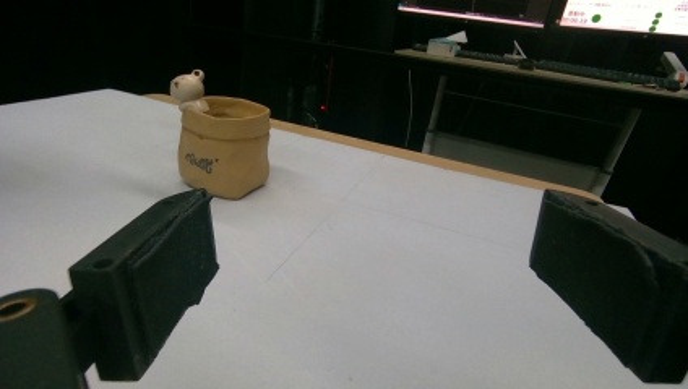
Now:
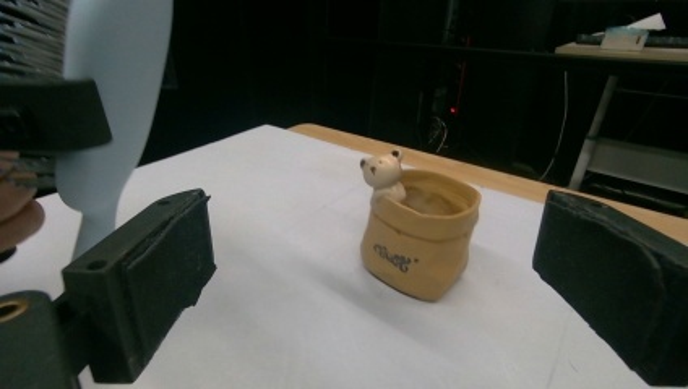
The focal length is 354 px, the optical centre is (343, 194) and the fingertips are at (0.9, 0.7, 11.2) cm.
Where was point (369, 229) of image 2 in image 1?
[181, 143]
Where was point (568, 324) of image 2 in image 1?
[338, 207]
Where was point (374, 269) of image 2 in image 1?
[188, 180]
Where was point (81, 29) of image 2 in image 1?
out of view
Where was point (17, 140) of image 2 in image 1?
out of view
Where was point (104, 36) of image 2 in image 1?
out of view
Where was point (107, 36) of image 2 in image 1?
out of view
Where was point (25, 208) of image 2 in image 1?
out of view
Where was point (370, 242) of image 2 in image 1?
[183, 154]
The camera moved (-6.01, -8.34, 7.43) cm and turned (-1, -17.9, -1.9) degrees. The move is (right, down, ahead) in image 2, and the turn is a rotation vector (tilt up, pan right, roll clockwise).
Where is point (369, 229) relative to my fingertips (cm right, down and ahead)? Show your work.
In image 1: (181, 143)
Lens distortion: small
Without the rotation = (181, 143) rotated by (1, 17.9, 1.9) degrees = (303, 138)
Parallax in y = 138 − 229 = -91 px
Pixels from centre = 138 − 194 = -56 px
Depth = (focal length × move down − pixels from centre × move ahead) ÷ parallax = (354 × (-8.34) − (-56) × 7.43) ÷ (-91) = (-2952.36 − (-416.08)) ÷ (-91) = -2536.28 ÷ (-91) = 27.9 cm
Right of the camera = (x − centre x) × depth ÷ focal length = (369 − 343) × 27.9 ÷ 354 = 2.0 cm
Down from the camera = (y − centre y) × depth ÷ focal length = (229 − 194) × 27.9 ÷ 354 = 2.8 cm
From the fingertips = (right, down, depth) − fingertips = (2.0, 2.8, 27.9) − (0.9, 0.7, 11.2) = (1.1, 2.1, 16.7) cm
Between the fingers? no
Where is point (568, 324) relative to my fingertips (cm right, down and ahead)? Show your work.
In image 1: (338, 207)
Lens distortion: small
Without the rotation = (338, 207) rotated by (1, 17.9, 1.9) degrees = (451, 203)
Parallax in y = 203 − 324 = -121 px
Pixels from centre = 203 − 194 = 9 px
Depth = (focal length × move down − pixels from centre × move ahead) ÷ parallax = (354 × (-8.34) − 9 × 7.43) ÷ (-121) = (-2952.36 − 66.87) ÷ (-121) = -3019.23 ÷ (-121) = 25.0 cm
Right of the camera ≈ 16.1 cm
Down from the camera ≈ 9.4 cm
From the fingertips = (right, down, depth) − fingertips = (16.1, 9.4, 25.0) − (0.9, 0.7, 11.2) = (15.2, 8.7, 13.8) cm
Between the fingers? no
